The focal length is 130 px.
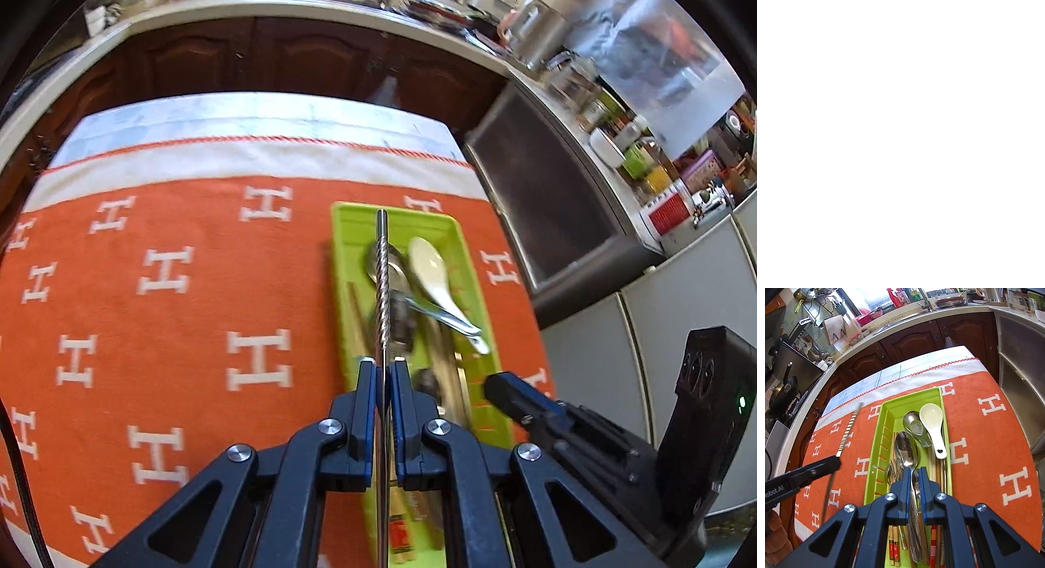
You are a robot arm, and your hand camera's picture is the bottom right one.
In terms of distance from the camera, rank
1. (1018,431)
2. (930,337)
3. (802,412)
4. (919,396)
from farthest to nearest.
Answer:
(930,337)
(802,412)
(919,396)
(1018,431)

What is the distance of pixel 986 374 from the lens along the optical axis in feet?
0.82

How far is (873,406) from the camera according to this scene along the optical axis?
352 millimetres

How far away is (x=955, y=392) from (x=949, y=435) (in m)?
0.10

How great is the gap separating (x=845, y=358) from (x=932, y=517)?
983 mm

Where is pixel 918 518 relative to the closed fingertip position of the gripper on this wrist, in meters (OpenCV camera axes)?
(0.005, 0.075, 0.018)

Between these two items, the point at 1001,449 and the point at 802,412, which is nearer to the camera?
the point at 1001,449

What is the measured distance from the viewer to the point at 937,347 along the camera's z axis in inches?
27.61

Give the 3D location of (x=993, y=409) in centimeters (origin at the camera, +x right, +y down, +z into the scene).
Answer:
(15.6, -3.6, 19.6)

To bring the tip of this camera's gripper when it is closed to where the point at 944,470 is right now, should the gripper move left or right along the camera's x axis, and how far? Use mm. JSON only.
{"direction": "right", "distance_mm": 44}

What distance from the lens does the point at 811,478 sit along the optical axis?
96 mm

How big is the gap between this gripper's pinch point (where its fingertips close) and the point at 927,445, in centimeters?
8.5

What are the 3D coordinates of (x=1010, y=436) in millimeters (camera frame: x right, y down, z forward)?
(163, 11, 157)

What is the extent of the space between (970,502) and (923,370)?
1.119 feet

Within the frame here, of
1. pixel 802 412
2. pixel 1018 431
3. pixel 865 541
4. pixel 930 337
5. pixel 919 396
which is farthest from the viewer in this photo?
pixel 930 337

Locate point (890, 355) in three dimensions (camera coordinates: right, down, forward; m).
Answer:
(-0.098, -0.470, 0.764)

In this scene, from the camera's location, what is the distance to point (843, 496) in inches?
9.17

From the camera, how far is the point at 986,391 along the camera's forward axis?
0.23 m

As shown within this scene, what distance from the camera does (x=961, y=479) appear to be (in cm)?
16.1

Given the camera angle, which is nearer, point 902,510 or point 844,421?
point 902,510

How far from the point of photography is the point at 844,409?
43.7 cm

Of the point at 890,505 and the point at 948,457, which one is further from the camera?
the point at 948,457

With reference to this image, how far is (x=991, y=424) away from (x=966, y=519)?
176 mm

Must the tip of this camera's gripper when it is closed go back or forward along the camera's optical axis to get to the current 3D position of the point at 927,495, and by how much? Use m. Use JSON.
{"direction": "back", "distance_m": 0.049}

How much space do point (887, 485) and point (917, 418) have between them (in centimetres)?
12.8

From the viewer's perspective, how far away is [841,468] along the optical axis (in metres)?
0.28

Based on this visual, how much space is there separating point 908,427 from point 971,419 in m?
0.11
